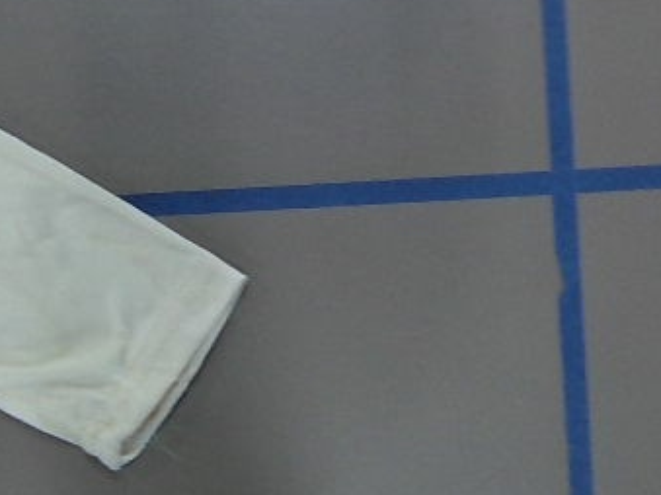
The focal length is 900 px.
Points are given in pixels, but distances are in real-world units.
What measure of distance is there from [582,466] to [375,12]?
0.681ft

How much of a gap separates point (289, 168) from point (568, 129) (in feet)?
0.38

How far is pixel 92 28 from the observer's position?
0.38m

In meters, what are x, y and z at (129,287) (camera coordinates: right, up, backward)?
(-0.084, -0.017, -0.373)

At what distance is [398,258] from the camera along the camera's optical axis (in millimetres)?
380

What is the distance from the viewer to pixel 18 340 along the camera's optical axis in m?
0.37

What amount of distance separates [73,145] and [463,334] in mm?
184

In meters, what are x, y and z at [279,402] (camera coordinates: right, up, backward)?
(-0.021, -0.065, -0.379)

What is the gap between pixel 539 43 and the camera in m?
0.38

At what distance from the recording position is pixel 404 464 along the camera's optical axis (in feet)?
1.24

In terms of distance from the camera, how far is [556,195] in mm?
380

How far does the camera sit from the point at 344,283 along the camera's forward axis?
0.38 metres

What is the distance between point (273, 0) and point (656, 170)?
0.569 ft

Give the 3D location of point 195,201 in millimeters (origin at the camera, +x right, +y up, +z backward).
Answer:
(-57, 19, -379)

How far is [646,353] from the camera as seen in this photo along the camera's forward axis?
38.0cm

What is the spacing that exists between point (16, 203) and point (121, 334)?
2.79 inches

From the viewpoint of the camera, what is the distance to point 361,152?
14.99 inches

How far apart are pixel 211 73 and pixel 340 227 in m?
0.09
